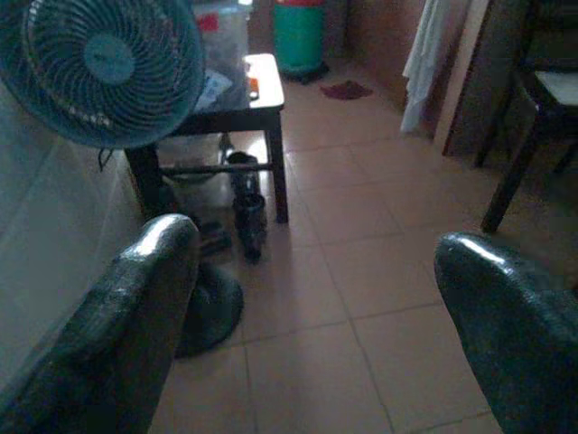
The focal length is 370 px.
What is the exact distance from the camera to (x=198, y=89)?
0.536 metres

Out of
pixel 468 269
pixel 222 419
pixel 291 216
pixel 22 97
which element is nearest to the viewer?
pixel 468 269

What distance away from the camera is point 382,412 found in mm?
798

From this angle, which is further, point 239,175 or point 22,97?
point 239,175

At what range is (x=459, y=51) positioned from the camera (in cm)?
132.6

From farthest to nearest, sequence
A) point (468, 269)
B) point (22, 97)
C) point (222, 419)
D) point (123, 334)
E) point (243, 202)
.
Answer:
1. point (243, 202)
2. point (222, 419)
3. point (22, 97)
4. point (468, 269)
5. point (123, 334)

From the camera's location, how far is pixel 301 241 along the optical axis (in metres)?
1.160

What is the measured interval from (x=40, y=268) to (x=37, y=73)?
288 millimetres

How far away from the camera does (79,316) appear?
6.0 cm

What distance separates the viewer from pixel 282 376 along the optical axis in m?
0.851

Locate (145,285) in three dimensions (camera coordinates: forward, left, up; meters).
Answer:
(0.068, 0.027, -0.013)

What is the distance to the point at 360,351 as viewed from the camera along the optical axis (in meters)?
0.891

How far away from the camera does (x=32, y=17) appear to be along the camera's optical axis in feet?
1.438

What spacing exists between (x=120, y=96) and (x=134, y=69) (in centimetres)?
4.2

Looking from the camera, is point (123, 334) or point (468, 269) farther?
point (468, 269)

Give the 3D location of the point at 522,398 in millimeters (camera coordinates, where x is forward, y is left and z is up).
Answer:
(68, -43, -34)

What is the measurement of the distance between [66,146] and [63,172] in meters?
0.063

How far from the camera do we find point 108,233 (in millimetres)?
866

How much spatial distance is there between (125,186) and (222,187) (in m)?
0.290

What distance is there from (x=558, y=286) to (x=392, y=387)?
86.8cm

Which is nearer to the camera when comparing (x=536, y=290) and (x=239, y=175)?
(x=536, y=290)

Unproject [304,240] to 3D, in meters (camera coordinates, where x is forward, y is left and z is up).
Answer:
(1.166, -0.040, -0.078)

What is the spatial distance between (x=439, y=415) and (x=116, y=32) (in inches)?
36.04
